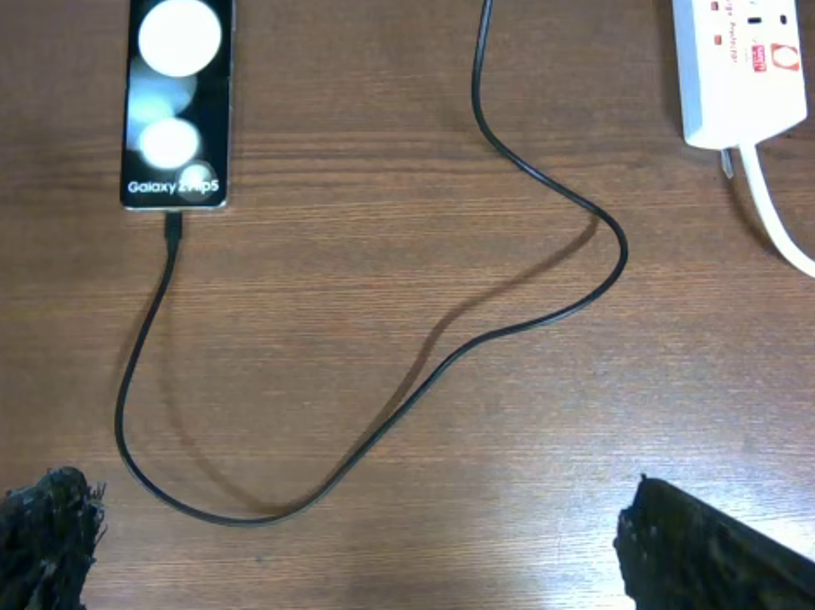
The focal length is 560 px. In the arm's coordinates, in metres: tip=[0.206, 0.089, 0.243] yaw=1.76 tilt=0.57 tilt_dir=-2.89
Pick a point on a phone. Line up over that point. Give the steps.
Phone: at (182, 14)
Spot straight below the gripper: (382, 410)
Offset right in the image ≈ -0.135 m
Offset up in the image ≈ 0.263 m
Image right, in the arm's axes = (cos(yaw), sin(yaw)) = (cos(1.76), sin(1.76)) = (-0.188, 0.982)
Image up, in the arm's axes = (-sin(yaw), cos(yaw)) = (-0.982, -0.188)
Move = offset right × image right + offset up × image up = -0.135 × (-0.188, 0.982) + 0.263 × (-0.982, -0.188) = (-0.233, -0.182) m
New position = tip + move = (0.206, 0.089) + (-0.233, -0.182) = (-0.027, -0.093) m
Distance to move = √((-0.233)² + (-0.182)²) = 0.296 m
Lined up before the move (within 0.02 m)? 0.296 ≥ 0.02, so no
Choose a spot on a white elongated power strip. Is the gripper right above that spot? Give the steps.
White elongated power strip: at (741, 70)
Spot straight below the gripper: (382, 410)
Offset right in the image ≈ 0.220 m
Offset up in the image ≈ 0.206 m
Image right, in the arm's axes = (cos(yaw), sin(yaw)) = (cos(1.76), sin(1.76)) = (-0.188, 0.982)
Image up, in the arm's axes = (-sin(yaw), cos(yaw)) = (-0.982, -0.188)
Move = offset right × image right + offset up × image up = 0.220 × (-0.188, 0.982) + 0.206 × (-0.982, -0.188) = (-0.244, 0.177) m
New position = tip + move = (0.206, 0.089) + (-0.244, 0.177) = (-0.038, 0.266) m
Distance to move = √((-0.244)² + 0.177²) = 0.301 m
Lined up (within 0.02 m)? 0.301 ≥ 0.02, so no
